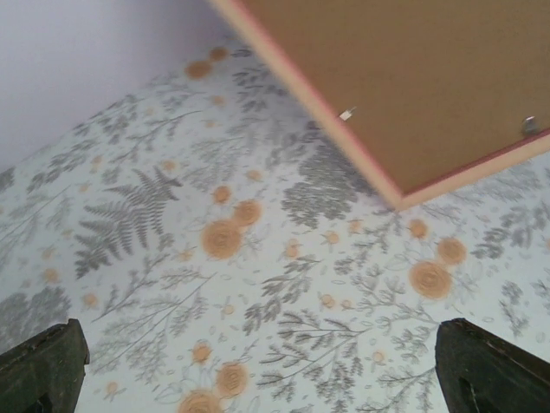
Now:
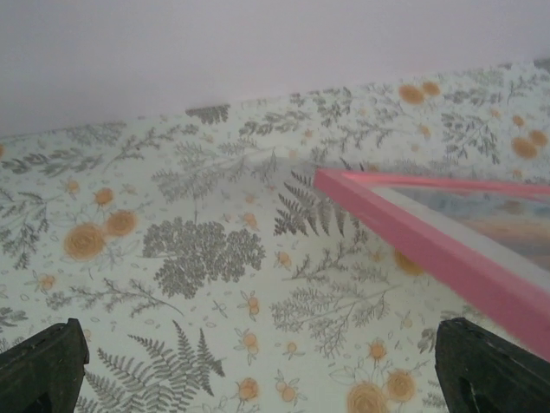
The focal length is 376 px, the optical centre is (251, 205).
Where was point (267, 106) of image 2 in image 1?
[51, 150]
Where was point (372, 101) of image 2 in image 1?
[158, 96]
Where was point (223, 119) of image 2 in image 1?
[10, 184]
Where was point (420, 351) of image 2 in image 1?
[247, 334]
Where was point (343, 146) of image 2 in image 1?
[134, 155]
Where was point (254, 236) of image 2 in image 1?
[57, 289]
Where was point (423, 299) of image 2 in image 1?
[241, 278]
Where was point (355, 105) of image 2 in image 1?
[141, 108]
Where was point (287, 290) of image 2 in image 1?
[99, 330]
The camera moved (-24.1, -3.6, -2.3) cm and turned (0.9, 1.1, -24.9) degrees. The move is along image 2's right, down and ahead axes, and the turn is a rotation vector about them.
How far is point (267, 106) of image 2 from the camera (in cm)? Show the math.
Match in image 1: (51, 150)
Lens distortion: small
Corrected for the turn = (51, 150) rotated by (-0.9, -1.1, 24.9) degrees = (84, 74)
Shift in x = 84 - 267 = -183 px
Pixels from centre = 84 - 251 = -167 px
Depth = (focal length * move right - pixels from centre * move ahead) / shift = (376 * (-24.1) - (-167) * (-2.3)) / (-183) = (-9061.6 - 384.1) / (-183) = -9445.7 / (-183) = 51.6 cm
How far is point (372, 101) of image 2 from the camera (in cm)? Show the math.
Match in image 1: (158, 96)
Lens distortion: small
Corrected for the turn = (158, 96) rotated by (-0.9, -1.1, 24.9) degrees = (204, 71)
Shift in x = 204 - 372 = -168 px
Pixels from centre = 204 - 251 = -47 px
Depth = (focal length * move right - pixels from centre * move ahead) / shift = (376 * (-24.1) - (-47) * (-2.3)) / (-168) = (-9061.6 - 108.1) / (-168) = -9169.7 / (-168) = 54.6 cm
